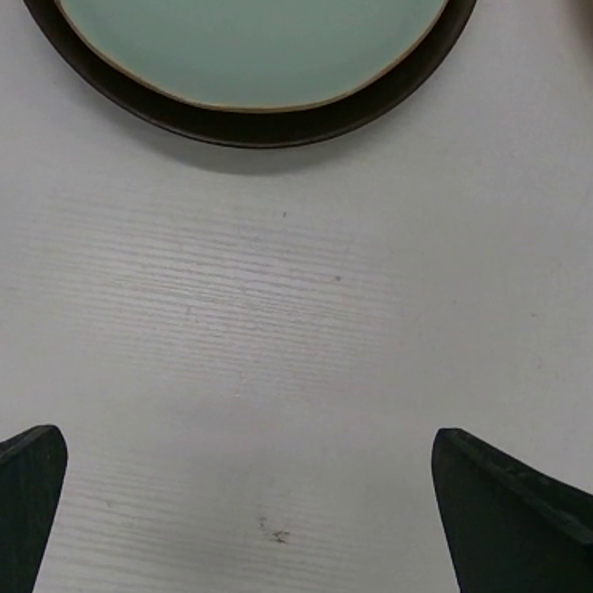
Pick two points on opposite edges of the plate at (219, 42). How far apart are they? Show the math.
Physical span ≈ 14.7 cm
Edge pixels: (85, 43), (417, 43)
Apparent span = 417 - 85 = 332 px
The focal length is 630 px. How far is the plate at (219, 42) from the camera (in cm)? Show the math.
Depth = focal length × physical span / apparent span = 630 × 14.7 / 332 = 27.9 cm
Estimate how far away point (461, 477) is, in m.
0.130
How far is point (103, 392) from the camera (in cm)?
30.0
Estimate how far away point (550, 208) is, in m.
0.315
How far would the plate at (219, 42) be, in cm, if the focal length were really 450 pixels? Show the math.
Depth = focal length × physical span / apparent span = 450 × 14.7 / 332 = 19.9 cm
